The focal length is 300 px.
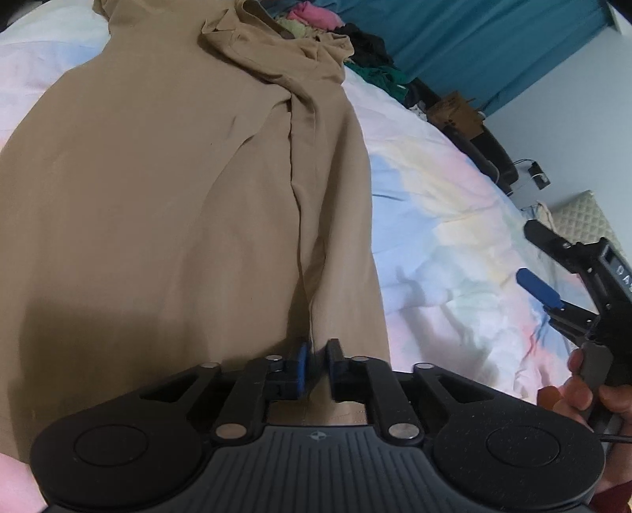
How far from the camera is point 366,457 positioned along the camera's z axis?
0.175 feet

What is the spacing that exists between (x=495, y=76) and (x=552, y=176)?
2.508ft

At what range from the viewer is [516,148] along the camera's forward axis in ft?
4.61

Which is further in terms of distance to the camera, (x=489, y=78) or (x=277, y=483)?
(x=489, y=78)

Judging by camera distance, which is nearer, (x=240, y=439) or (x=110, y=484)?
(x=110, y=484)

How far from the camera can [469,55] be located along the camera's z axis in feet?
3.98

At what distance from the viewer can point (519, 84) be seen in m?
1.31

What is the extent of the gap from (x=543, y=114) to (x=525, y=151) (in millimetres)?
333

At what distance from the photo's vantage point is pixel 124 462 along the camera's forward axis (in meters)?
0.04

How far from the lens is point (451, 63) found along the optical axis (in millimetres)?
1282

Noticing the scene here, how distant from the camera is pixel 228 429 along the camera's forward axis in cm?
6.1

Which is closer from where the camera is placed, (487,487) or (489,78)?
(487,487)

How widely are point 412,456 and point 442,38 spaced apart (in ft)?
6.22

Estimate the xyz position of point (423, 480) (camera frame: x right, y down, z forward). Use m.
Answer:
(0.021, 0.041, 0.045)

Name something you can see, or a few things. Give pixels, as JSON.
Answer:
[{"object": "bed", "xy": [454, 221]}, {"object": "tan shirt", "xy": [178, 197]}]

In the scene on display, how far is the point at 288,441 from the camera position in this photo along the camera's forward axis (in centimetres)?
5.9

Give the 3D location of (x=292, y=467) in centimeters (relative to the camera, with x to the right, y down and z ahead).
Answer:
(-0.5, 4.0, 5.1)

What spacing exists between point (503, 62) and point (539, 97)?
0.34m
